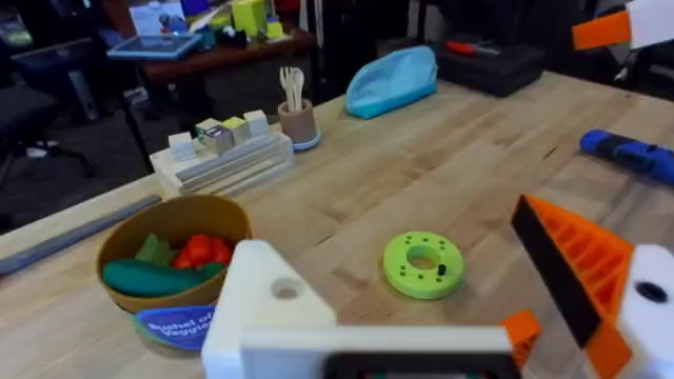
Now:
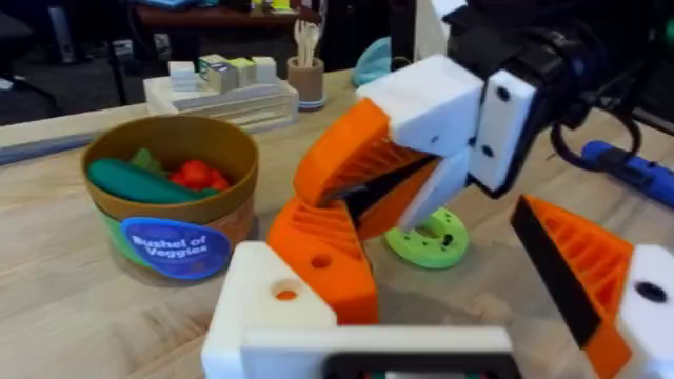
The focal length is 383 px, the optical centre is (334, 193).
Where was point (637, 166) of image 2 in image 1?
[637, 152]
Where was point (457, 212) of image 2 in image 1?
[451, 236]
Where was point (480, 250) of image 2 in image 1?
[475, 273]
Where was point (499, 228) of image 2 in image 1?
[495, 245]
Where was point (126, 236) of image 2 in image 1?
[143, 324]
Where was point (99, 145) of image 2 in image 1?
[110, 244]
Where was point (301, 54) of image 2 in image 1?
[290, 98]
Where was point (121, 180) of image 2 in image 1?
[130, 279]
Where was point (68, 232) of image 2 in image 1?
[101, 316]
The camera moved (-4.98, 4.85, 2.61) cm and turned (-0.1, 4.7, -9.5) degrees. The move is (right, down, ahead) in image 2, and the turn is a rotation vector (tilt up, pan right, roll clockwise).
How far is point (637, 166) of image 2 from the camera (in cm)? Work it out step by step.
Match in image 1: (637, 152)
Lens distortion: small
With the camera's turn undone = (637, 152) rotated by (0.1, -4.7, 9.5) degrees = (591, 199)
Parallax in x = 591 − 637 = -46 px
Pixels from centre = 591 − 334 = 257 px
Depth = (focal length × move right − pixels from centre × move ahead) ÷ parallax = (383 × (-4.98) − 257 × 2.61) ÷ (-46) = (-1907.34 − 670.77) ÷ (-46) = -2578.11 ÷ (-46) = 56.0 cm
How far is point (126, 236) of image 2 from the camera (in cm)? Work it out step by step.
Match in image 1: (143, 324)
Lens distortion: small
With the camera's turn undone = (143, 324) rotated by (0.1, -4.7, 9.5) degrees = (82, 292)
Parallax in y = 292 − 236 = 56 px
Pixels from centre = 292 − 193 = 99 px
Depth = (focal length × move down − pixels from centre × move ahead) ÷ parallax = (383 × 4.85 − 99 × 2.61) ÷ 56 = (1857.55 − 258.39) ÷ 56 = 1599.16 ÷ 56 = 28.6 cm
